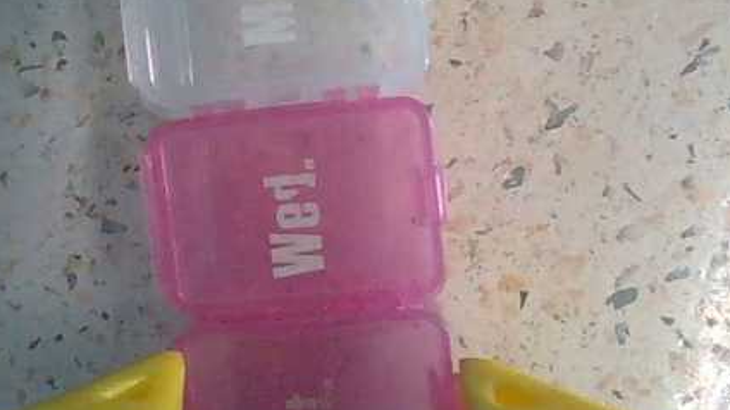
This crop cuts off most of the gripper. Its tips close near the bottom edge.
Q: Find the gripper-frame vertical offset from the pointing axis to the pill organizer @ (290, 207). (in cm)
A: 2.6 up
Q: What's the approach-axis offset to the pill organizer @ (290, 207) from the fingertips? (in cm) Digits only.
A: 0.9
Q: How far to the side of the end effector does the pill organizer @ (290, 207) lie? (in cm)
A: 0.5 left
